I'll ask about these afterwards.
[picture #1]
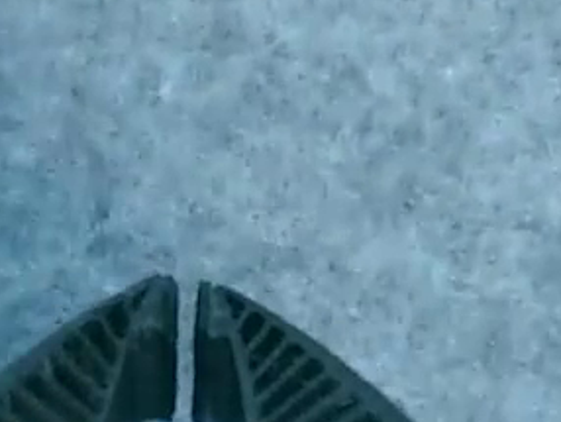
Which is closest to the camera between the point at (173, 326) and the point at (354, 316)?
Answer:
The point at (173, 326)
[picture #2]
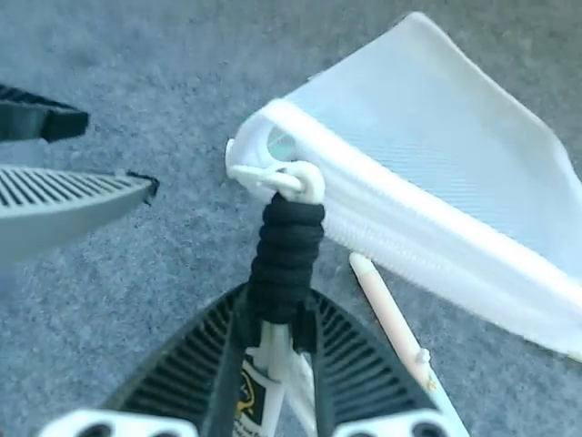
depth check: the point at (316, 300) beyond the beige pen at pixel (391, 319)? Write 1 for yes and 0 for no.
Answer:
0
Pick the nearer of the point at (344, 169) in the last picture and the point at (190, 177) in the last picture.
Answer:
The point at (344, 169) in the last picture
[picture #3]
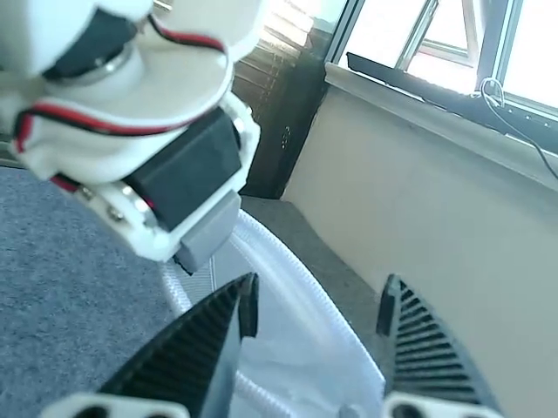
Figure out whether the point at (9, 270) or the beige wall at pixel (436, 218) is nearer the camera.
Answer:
The point at (9, 270)
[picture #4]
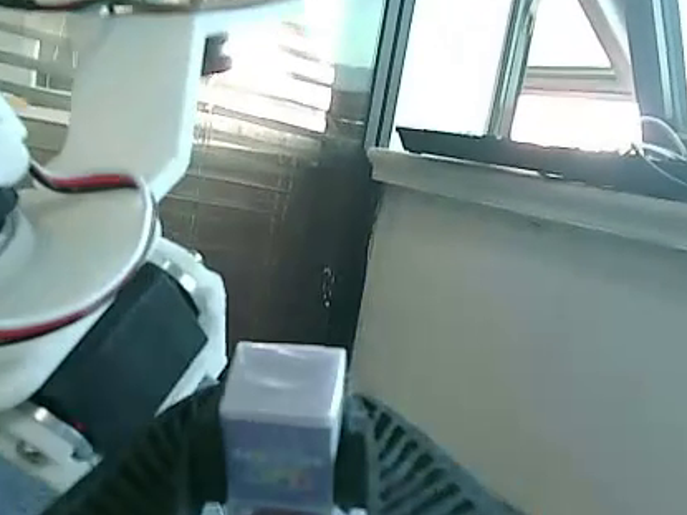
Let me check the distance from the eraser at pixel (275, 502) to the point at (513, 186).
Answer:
0.512 m
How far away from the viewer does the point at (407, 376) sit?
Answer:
0.749 m
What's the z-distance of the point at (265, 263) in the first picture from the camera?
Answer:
0.145 m
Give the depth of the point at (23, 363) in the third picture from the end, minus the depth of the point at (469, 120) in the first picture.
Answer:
0.053 m
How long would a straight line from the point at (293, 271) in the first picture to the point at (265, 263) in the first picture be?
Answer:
0.005 m
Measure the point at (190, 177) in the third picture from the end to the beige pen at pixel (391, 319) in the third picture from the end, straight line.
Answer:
0.149 m
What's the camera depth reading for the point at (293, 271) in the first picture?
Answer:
0.145 m
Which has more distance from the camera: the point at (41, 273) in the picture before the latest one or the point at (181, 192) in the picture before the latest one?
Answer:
The point at (41, 273) in the picture before the latest one
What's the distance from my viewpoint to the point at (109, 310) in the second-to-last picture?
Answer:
0.354 m
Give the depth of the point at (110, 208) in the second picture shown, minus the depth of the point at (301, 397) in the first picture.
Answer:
0.037 m
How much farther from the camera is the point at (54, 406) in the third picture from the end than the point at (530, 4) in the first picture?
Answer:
0.039 m
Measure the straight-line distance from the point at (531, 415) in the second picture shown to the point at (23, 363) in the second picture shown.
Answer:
0.252 m
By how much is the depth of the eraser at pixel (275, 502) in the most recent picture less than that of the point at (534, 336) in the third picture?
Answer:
0.313 m
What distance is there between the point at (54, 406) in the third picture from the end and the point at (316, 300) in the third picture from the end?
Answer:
0.159 m
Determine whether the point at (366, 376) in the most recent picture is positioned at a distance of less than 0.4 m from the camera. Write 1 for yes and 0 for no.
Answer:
0
